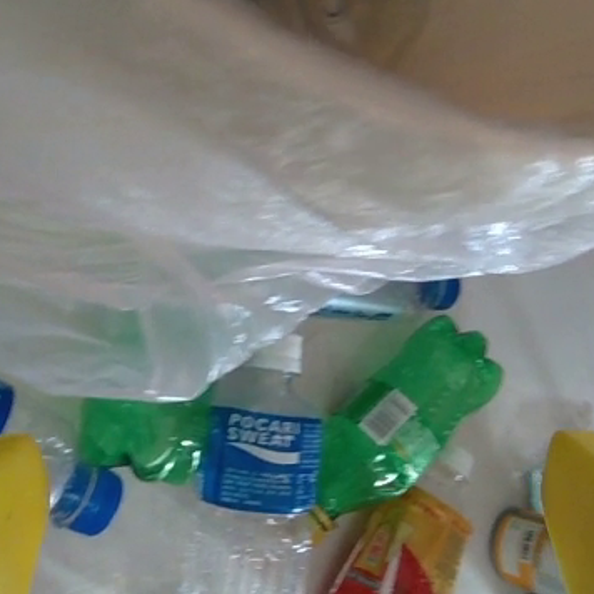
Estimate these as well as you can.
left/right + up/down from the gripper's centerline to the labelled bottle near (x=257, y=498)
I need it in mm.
It needs 15 millimetres left and 181 millimetres down.

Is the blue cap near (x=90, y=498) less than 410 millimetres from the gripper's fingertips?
Yes.

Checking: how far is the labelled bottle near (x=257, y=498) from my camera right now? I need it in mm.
Looks like 312 millimetres.

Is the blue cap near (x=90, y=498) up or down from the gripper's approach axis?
You'd move down.

